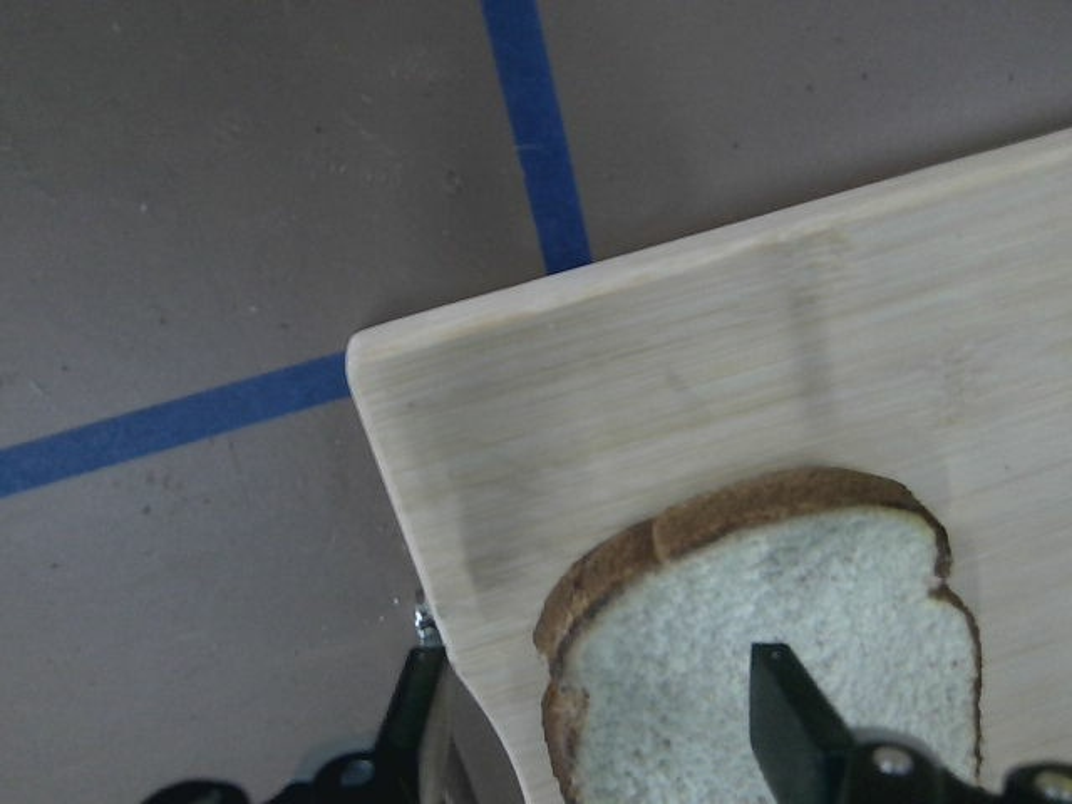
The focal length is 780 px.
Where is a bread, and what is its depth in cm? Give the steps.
Pixel: (824, 561)
Edge pixels: (548, 662), (968, 614)
Apparent size = sqrt((968 - 548)^2 + (662 - 614)^2) = 423 px
Real size: about 9.5 cm
Distance = focal length * real size / apparent size = 780 * 9.5 / 423 = 17.5 cm
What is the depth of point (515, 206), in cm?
15.6
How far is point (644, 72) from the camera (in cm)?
15.0
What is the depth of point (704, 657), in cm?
17.3
